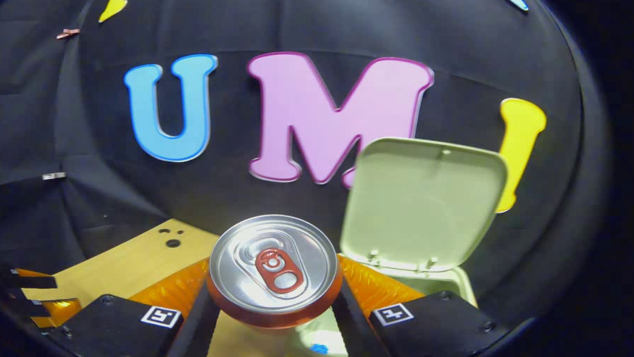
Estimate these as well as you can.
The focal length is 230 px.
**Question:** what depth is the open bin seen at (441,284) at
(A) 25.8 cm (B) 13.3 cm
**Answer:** (A)

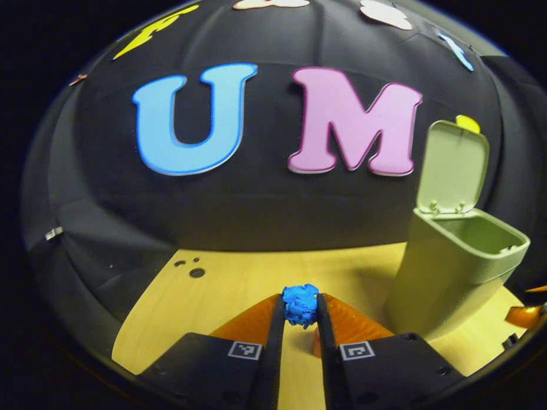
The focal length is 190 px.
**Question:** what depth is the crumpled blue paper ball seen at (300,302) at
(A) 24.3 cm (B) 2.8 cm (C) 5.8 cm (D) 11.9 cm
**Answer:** (D)

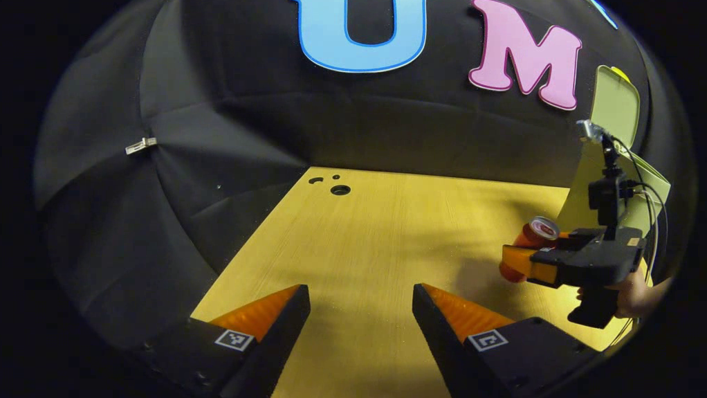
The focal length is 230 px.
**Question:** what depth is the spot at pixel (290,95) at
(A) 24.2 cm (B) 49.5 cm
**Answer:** (B)

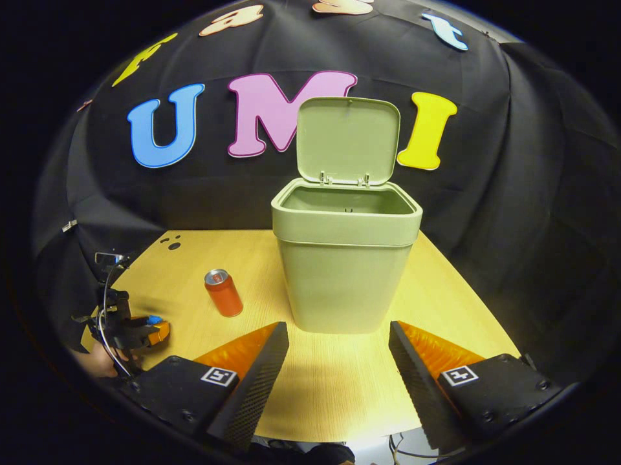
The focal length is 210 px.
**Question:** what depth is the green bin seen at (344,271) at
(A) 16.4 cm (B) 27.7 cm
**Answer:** (B)

